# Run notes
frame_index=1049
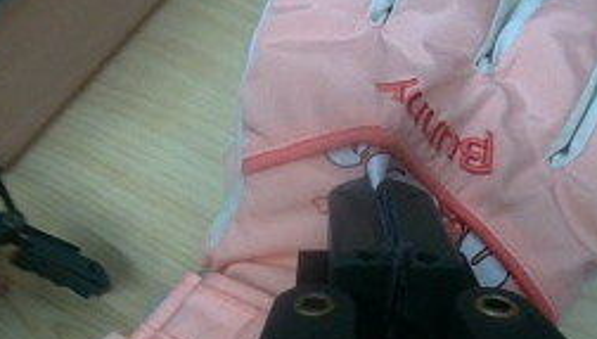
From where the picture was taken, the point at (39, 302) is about 24.8 centimeters away.
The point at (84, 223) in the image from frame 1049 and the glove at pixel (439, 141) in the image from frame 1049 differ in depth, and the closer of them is the glove at pixel (439, 141) in the image from frame 1049.
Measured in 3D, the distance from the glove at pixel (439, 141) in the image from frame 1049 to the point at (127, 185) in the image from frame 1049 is 19.8 centimeters.
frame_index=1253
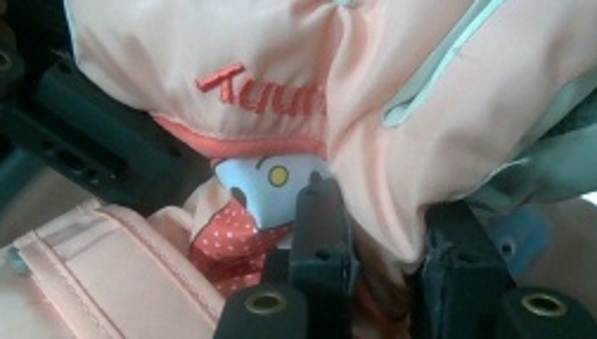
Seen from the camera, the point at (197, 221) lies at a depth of 10.0 centimeters.
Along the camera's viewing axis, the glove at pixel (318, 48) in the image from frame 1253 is 8.7 centimeters out.
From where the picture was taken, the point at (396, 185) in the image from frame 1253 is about 8.7 centimeters away.
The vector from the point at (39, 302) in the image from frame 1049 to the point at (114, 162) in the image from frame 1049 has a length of 8.1 centimeters.
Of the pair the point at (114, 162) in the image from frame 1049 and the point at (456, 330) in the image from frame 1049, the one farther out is the point at (114, 162) in the image from frame 1049.
